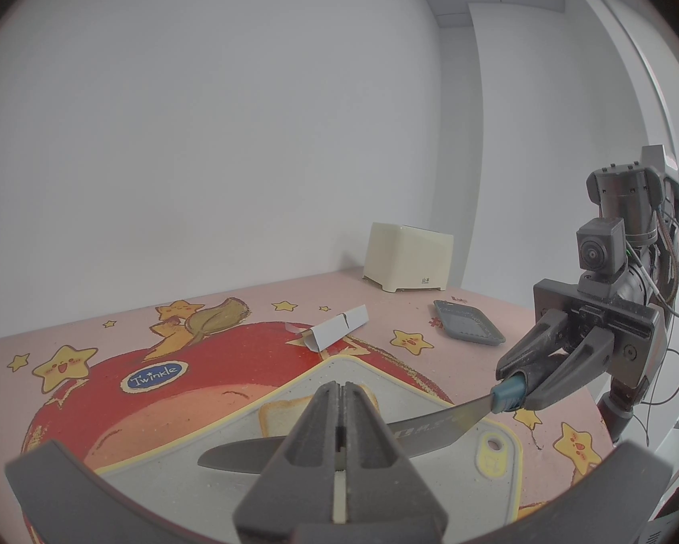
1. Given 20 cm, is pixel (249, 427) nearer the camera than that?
Yes
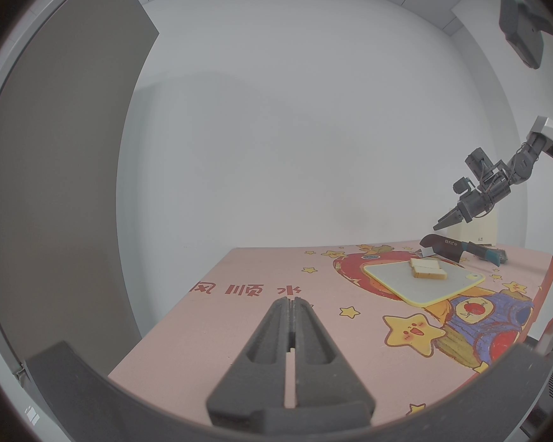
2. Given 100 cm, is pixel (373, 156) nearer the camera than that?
Yes
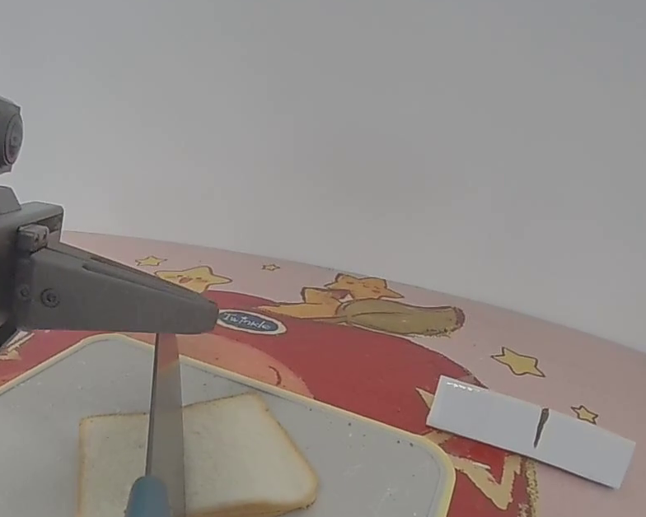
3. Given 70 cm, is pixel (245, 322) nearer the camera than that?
Yes
